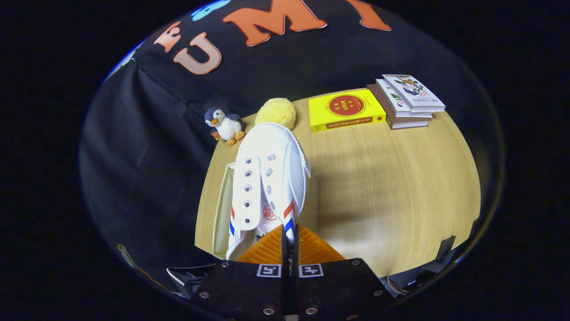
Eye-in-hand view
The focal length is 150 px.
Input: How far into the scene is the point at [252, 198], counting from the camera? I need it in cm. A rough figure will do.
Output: Maybe 14 centimeters.
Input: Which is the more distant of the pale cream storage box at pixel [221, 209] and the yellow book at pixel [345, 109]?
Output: The yellow book is deeper.
